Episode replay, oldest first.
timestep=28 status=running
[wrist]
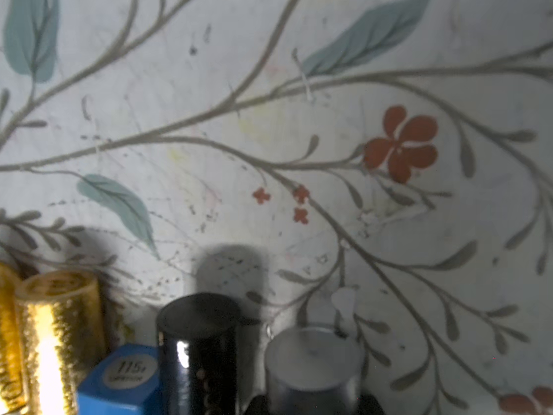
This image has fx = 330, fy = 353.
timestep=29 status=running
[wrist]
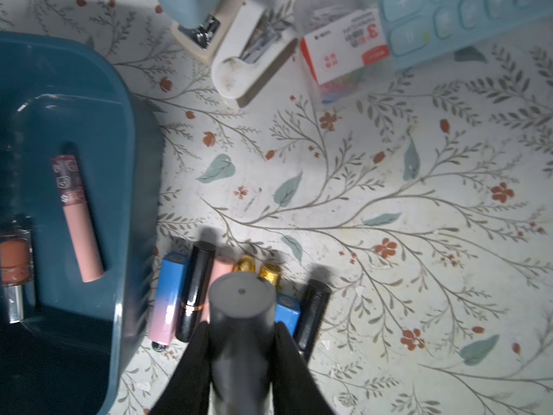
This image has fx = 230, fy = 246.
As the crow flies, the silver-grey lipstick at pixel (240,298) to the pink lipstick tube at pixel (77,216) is 18.9 cm.
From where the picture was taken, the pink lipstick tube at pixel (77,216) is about 17.6 cm away.
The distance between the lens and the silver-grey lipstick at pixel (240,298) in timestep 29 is 7.3 cm.
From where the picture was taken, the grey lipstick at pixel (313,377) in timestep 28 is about 7.0 cm away.
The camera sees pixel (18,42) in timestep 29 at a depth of 11.4 cm.
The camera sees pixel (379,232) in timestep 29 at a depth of 20.3 cm.
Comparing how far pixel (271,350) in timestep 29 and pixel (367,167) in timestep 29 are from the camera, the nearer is pixel (271,350) in timestep 29.
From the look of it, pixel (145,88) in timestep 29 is 18.2 cm from the camera.
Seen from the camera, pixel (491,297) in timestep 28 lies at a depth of 7.4 cm.
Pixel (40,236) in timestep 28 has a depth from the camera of 10.5 cm.
